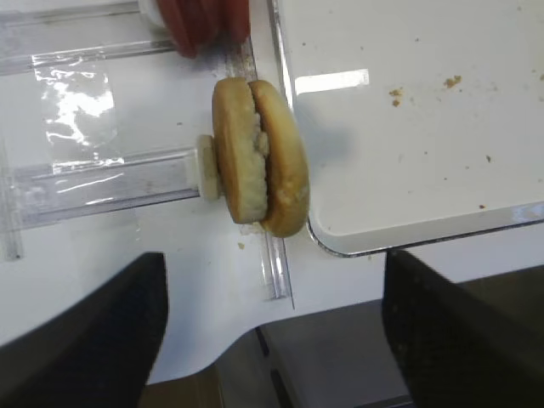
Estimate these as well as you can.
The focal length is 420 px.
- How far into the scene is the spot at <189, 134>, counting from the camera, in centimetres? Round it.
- 29 centimetres
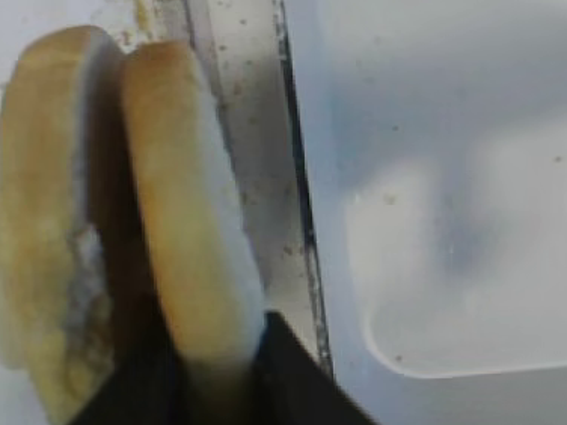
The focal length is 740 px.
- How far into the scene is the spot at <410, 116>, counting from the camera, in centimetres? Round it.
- 19 centimetres
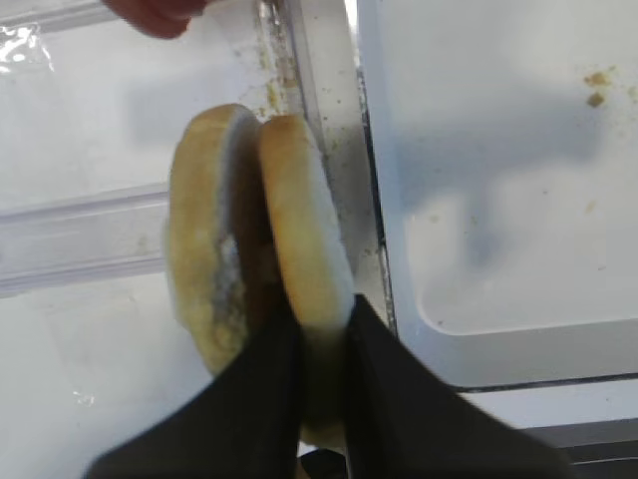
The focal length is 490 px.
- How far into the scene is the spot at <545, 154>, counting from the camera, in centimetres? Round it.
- 18 centimetres
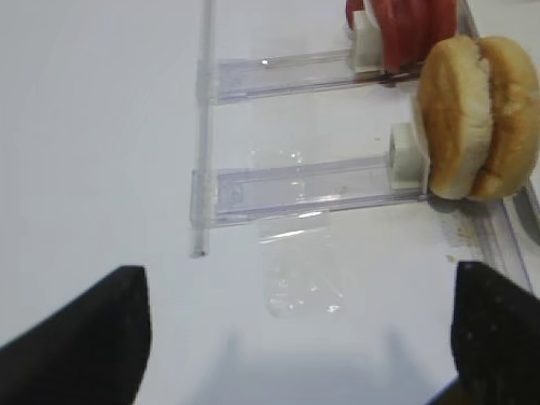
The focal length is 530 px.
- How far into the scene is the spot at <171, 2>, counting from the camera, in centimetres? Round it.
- 45 centimetres
